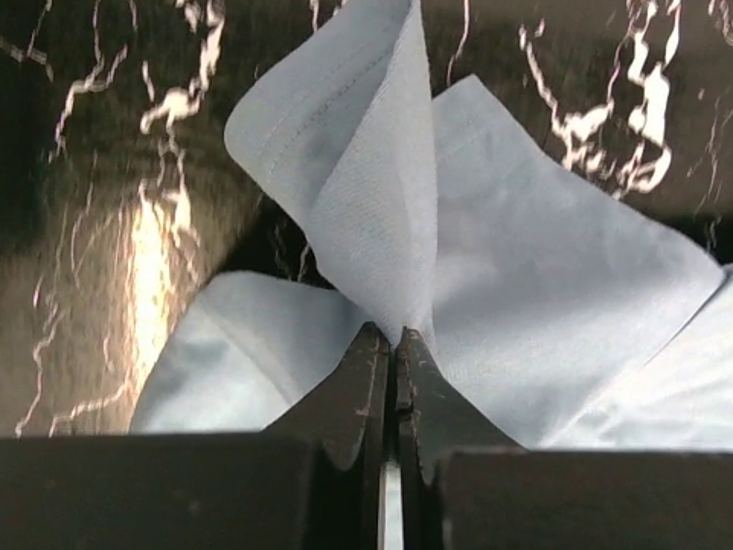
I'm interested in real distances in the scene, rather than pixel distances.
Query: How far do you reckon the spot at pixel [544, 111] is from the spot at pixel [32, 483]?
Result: approx. 9.3 inches
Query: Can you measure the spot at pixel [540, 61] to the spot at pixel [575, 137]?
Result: approx. 1.4 inches
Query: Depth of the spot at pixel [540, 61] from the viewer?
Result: approx. 9.1 inches
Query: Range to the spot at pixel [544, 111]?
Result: approx. 9.3 inches
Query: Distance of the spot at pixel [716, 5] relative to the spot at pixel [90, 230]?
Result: approx. 10.5 inches
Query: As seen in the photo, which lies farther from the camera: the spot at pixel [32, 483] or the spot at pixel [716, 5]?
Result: the spot at pixel [716, 5]
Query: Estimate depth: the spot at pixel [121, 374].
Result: approx. 9.7 inches
